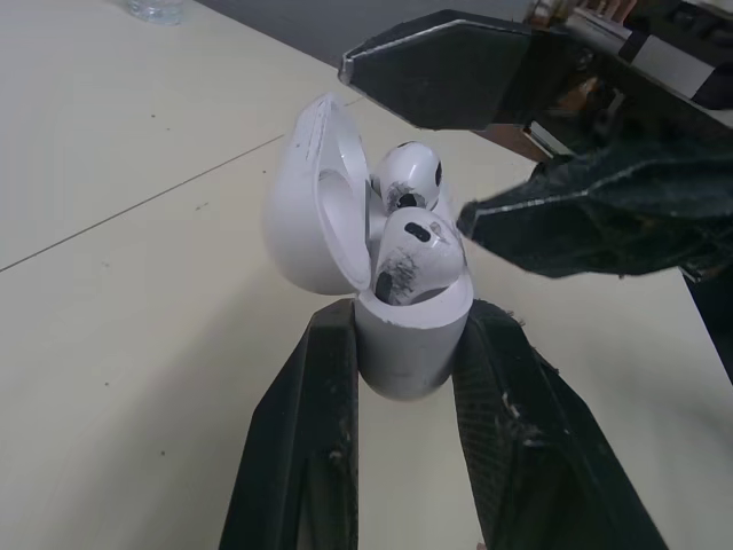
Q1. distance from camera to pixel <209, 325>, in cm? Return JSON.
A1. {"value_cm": 20.1}

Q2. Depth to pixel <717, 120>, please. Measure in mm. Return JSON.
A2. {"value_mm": 98}

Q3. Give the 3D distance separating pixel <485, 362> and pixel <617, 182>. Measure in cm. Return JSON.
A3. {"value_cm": 3.8}

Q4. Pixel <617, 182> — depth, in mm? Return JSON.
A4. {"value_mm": 74}

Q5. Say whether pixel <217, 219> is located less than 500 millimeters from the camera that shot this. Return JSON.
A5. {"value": true}

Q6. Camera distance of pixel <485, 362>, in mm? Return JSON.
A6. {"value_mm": 68}

